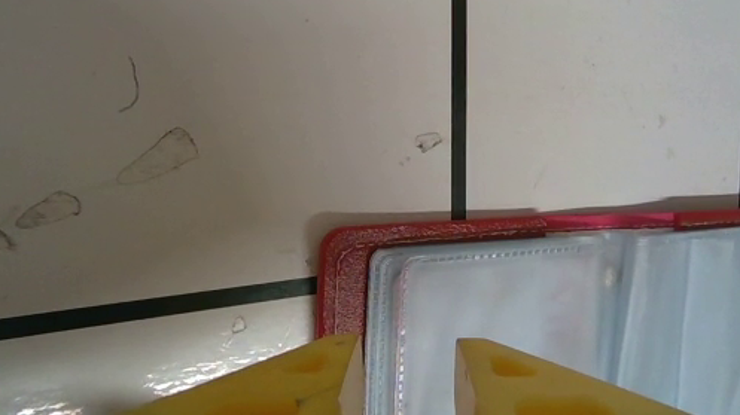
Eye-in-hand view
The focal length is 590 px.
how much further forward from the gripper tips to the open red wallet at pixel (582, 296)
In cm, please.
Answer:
~5.1 centimetres
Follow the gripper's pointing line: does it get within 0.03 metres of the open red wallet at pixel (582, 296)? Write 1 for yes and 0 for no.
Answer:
0
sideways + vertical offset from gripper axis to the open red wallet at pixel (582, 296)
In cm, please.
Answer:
right: 4.5 centimetres, down: 2.9 centimetres
